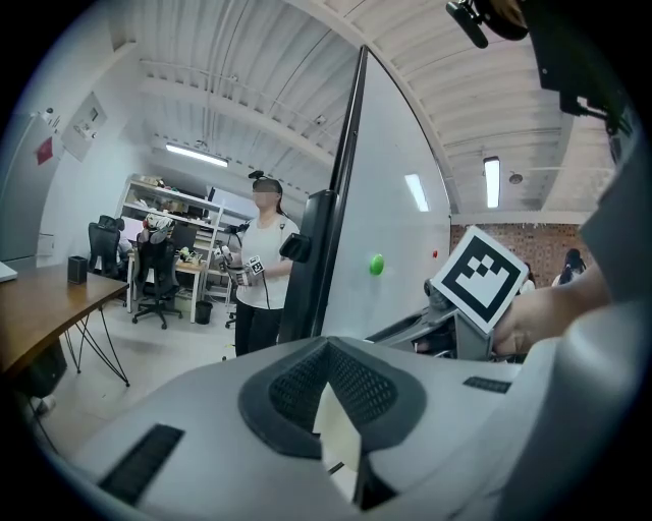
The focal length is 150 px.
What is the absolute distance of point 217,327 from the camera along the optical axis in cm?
190.5

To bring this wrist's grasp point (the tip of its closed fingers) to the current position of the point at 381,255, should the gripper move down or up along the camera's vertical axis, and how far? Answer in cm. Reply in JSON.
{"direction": "up", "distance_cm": 5.8}

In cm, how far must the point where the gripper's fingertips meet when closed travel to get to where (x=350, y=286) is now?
9.8

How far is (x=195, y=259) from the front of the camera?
194.9cm

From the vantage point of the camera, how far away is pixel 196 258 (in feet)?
6.471

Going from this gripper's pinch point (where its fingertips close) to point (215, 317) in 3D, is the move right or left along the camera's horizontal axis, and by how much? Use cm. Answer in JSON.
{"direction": "left", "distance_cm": 184.1}

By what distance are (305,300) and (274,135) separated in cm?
269.0

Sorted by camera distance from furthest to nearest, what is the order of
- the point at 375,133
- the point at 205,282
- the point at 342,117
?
1. the point at 205,282
2. the point at 342,117
3. the point at 375,133

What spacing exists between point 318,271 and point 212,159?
3.342 meters

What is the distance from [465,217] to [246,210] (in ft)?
18.516

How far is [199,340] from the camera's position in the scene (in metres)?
1.478

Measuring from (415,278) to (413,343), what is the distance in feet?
1.120

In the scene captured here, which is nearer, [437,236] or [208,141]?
[437,236]

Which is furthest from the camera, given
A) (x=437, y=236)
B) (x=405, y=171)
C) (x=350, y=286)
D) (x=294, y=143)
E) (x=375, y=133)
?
(x=294, y=143)

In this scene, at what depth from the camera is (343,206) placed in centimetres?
18.1

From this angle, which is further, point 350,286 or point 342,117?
point 342,117

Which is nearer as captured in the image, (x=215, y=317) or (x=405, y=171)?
(x=405, y=171)

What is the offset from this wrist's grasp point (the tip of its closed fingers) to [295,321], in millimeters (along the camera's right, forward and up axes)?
(-40, 41, -11)

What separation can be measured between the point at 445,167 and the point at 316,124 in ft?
6.616

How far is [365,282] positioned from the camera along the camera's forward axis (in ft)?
0.741

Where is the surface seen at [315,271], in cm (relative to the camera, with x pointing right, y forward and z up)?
(-1.2, 15.4, -1.2)

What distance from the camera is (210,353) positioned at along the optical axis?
1.353 metres

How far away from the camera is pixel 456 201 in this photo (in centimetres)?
252.4

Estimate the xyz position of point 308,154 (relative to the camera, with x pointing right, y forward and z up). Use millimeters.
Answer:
(-312, 2262, 1750)

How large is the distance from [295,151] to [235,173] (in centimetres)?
168.2

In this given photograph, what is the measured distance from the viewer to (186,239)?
2188 millimetres

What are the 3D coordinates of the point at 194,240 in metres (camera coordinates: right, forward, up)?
(-2.476, 2.336, 0.341)
